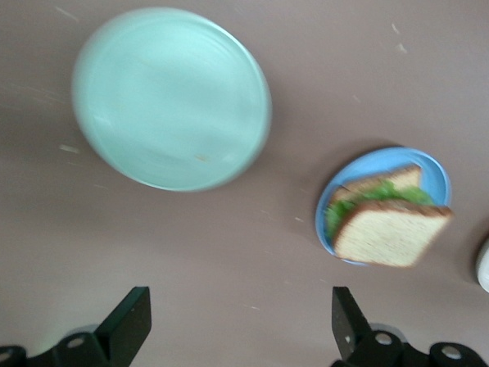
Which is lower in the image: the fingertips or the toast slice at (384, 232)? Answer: the fingertips
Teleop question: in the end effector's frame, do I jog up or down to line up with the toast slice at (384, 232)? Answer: down
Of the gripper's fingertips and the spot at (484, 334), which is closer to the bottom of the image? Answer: the spot at (484, 334)
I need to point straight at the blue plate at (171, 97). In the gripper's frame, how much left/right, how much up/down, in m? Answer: 0.093 m to the left / 0.132 m up
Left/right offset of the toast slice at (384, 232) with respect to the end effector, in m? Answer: 0.174 m to the right
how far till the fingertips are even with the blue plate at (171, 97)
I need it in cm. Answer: approx. 20.8 cm
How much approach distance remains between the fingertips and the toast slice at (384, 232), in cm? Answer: approx. 25.8 cm
